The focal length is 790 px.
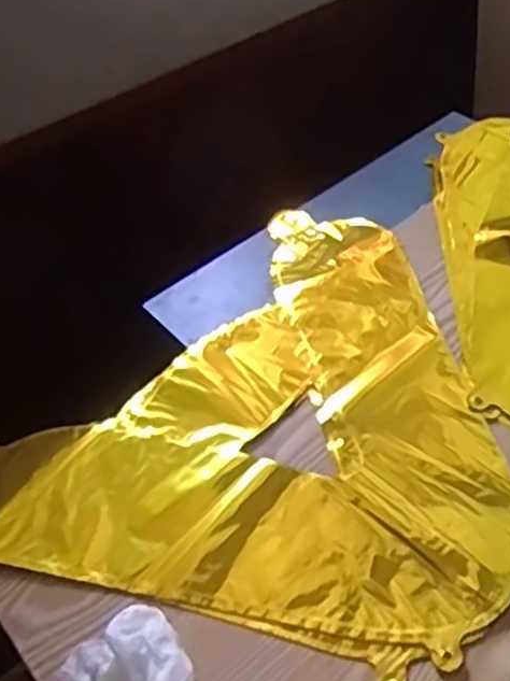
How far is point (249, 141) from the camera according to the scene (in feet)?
4.090

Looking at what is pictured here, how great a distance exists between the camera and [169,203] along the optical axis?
1213 mm

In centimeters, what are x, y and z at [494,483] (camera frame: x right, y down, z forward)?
(15.4, 9.2, 50.8)

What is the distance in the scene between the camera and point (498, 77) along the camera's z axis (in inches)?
45.02

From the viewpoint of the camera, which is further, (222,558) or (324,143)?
(324,143)

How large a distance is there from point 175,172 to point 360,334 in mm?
653

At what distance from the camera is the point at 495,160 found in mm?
743

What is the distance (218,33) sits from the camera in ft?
3.586

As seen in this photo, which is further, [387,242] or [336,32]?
[336,32]

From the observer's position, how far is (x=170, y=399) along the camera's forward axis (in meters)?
0.591

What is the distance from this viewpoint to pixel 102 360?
1287 millimetres

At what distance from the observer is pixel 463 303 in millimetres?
622

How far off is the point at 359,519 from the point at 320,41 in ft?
2.984

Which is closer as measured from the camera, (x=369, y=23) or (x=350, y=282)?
(x=350, y=282)

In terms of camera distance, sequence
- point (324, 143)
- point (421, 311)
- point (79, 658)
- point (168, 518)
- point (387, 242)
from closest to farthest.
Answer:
point (79, 658) < point (168, 518) < point (421, 311) < point (387, 242) < point (324, 143)

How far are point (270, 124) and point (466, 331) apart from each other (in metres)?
0.749

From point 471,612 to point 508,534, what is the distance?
0.055m

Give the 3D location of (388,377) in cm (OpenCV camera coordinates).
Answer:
(10.0, 2.7, 58.7)

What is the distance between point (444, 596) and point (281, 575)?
0.098 meters

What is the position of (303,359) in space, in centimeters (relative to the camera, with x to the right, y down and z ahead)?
(3.8, 1.4, 60.5)

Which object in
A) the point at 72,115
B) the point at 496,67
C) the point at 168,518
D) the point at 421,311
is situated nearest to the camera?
the point at 168,518

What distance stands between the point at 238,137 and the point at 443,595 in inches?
35.71

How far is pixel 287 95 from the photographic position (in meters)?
1.237
